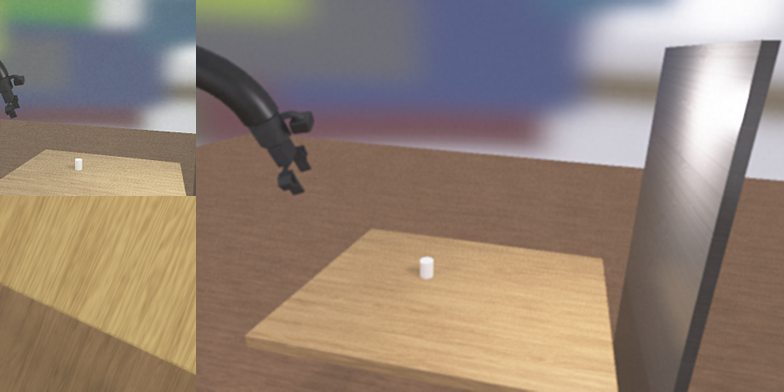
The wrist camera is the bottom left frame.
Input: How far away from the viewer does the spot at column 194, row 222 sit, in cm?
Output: 38.1 centimeters
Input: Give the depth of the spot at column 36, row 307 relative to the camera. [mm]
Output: 1363 millimeters
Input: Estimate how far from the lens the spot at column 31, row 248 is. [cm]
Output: 43.6 centimeters
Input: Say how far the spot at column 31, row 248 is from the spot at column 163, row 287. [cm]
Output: 12.8 centimeters
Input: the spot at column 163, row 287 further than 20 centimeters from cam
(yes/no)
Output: Yes
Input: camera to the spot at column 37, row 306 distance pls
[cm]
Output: 136.2 centimeters
